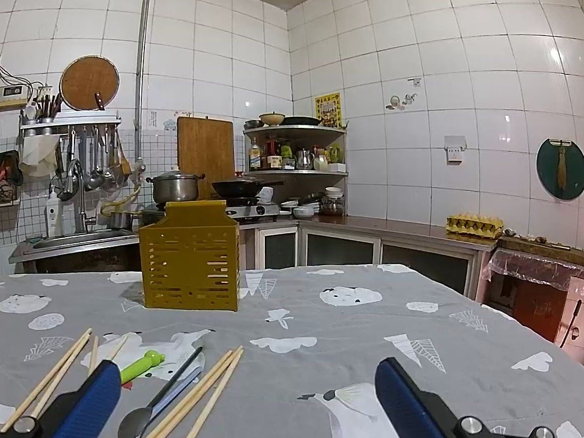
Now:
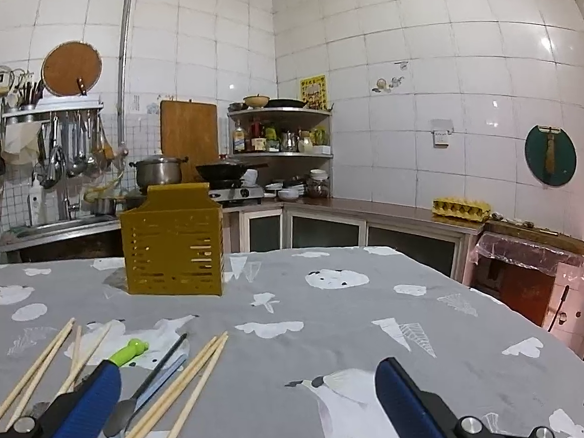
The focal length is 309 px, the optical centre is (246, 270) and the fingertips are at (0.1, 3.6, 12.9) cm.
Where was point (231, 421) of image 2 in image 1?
[244, 431]
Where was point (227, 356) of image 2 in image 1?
[242, 369]
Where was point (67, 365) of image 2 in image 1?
[83, 373]
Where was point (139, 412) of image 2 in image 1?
[154, 420]
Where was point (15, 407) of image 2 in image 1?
[31, 411]
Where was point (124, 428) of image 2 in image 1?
[139, 434]
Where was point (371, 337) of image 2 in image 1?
[383, 353]
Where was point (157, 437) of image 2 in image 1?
out of view
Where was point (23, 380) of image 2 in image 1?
[39, 386]
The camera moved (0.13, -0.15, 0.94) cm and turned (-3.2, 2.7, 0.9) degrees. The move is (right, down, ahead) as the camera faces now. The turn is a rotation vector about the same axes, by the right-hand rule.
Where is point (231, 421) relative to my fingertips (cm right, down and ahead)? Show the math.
In image 1: (244, 431)
Lens distortion: too large to triangulate
Depth ≈ 21.8 cm
Right of the camera ≈ -1.2 cm
Down from the camera ≈ 11.6 cm
Offset = (right, down, depth) - fingertips = (-1.2, 11.6, 21.8) - (0.1, 3.6, 12.9) = (-1.3, 8.0, 8.9) cm
Would the fingertips close on that exact spot? no
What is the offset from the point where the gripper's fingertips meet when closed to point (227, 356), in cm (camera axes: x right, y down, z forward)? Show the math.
In image 1: (242, 369)
Lens distortion: small
Without the rotation = (242, 369) rotated by (3.2, -2.7, -0.9) degrees = (229, 351)
Parallax in y = 351 - 356 = -5 px, too small to triangulate
Depth ≈ 30.8 cm
Right of the camera ≈ -2.0 cm
Down from the camera ≈ 8.8 cm
Offset = (right, down, depth) - fingertips = (-2.0, 8.8, 30.8) - (0.1, 3.6, 12.9) = (-2.1, 5.2, 17.9) cm
Would the fingertips close on that exact spot? no
